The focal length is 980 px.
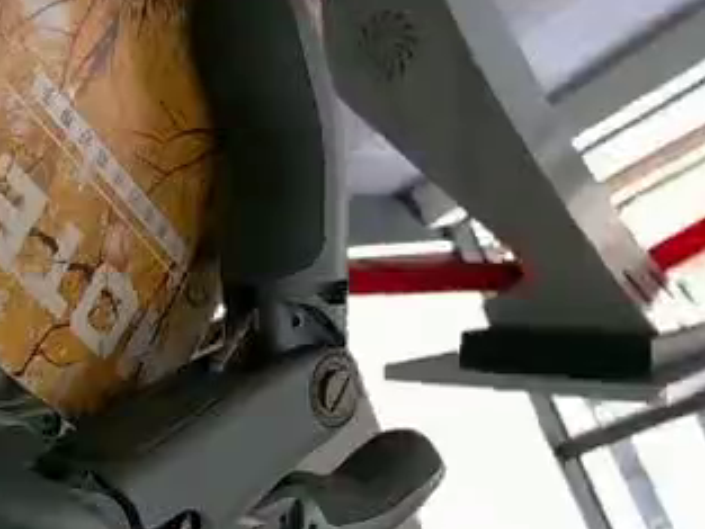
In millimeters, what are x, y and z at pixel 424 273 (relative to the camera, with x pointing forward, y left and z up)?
(1105, -77, -9)

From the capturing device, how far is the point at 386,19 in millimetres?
1342

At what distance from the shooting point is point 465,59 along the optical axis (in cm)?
126.8

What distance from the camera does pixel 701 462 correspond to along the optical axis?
4.092 metres

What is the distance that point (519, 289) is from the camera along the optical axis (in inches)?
47.73

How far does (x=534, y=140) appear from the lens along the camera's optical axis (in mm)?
1265

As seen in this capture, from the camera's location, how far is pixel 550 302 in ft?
3.905

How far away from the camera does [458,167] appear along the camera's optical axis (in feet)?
4.129

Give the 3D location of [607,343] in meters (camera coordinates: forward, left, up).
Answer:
(1.114, -0.277, -0.085)

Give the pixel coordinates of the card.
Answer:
(59, 165)

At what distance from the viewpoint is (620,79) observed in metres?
3.923
